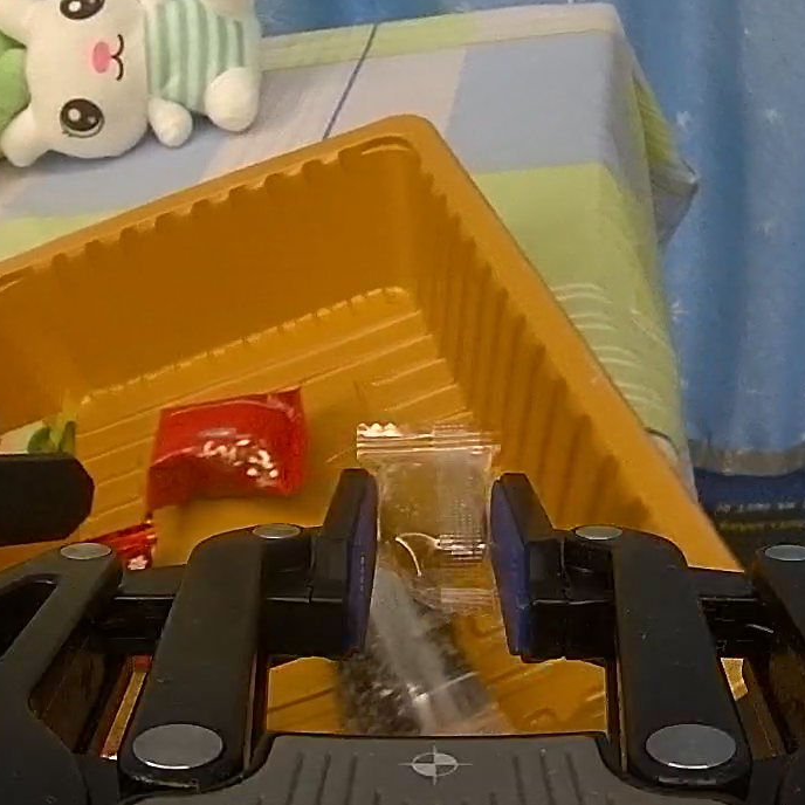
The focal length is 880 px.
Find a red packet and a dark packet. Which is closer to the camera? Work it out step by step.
Red packet: pixel (232, 447), depth ≈ 29.1 cm
Dark packet: pixel (413, 669), depth ≈ 22.0 cm
Depths: 22.0 < 29.1
Closer: dark packet
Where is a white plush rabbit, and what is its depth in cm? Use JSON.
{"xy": [85, 73], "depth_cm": 51.4}
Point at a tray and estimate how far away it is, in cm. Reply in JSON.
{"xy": [203, 272], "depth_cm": 36.1}
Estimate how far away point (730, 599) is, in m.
0.085
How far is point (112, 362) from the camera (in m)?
0.364
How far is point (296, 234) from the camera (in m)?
0.367
